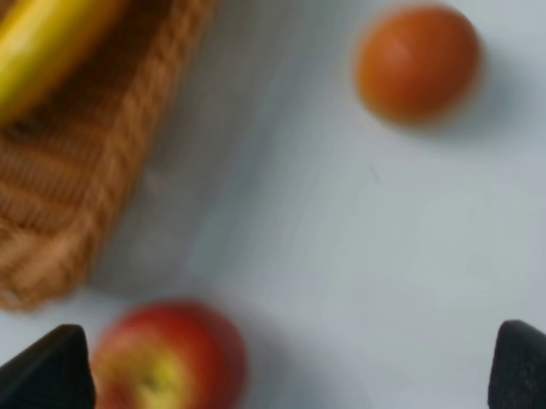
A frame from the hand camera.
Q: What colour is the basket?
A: Brown
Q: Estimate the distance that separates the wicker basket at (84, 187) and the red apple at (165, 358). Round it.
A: roughly 12 centimeters
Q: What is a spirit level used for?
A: It is used to check whether a surface is level or upright.
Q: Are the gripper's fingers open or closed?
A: Open
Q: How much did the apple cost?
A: Can't tell from the photo
